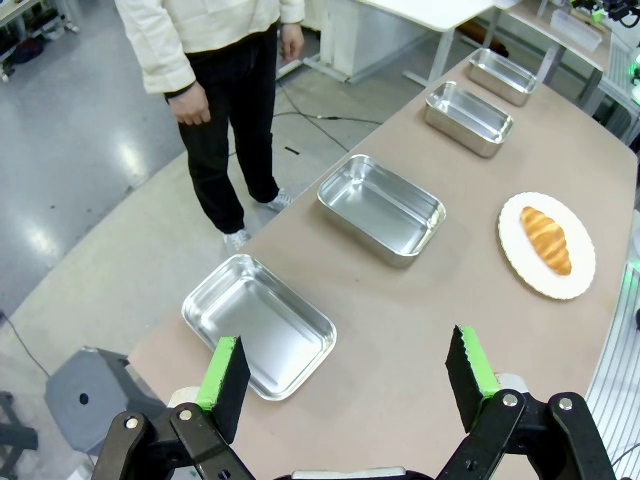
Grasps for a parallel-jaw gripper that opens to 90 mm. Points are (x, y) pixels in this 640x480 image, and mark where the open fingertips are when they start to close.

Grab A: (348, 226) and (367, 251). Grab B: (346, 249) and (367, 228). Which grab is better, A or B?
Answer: B

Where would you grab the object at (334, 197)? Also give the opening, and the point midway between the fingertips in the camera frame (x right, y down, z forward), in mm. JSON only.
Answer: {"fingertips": [[419, 231], [440, 240]], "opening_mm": 37, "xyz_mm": [175, -15, 560]}

